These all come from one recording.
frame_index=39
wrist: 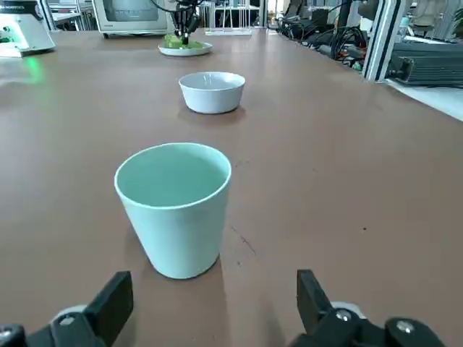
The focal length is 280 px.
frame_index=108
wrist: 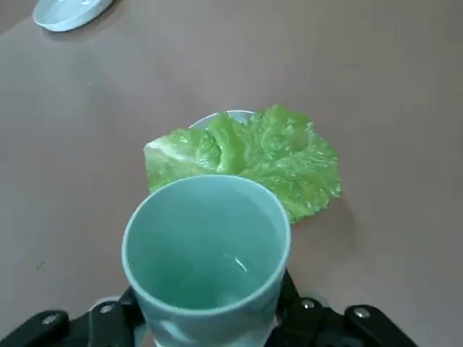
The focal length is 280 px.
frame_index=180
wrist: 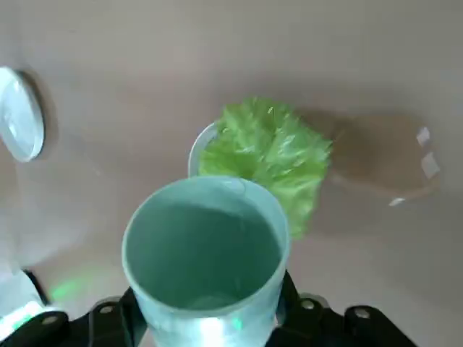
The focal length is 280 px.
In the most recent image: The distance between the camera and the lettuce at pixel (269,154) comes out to 23.2 centimeters.
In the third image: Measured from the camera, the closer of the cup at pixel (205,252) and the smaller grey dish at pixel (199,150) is the cup.
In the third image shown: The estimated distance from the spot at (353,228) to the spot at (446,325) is 11.0 centimeters.
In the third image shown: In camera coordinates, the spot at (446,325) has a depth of 24.6 centimeters.
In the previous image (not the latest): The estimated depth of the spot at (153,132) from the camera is 34.6 centimeters.
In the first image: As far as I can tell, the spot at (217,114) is 48.9 centimeters from the camera.
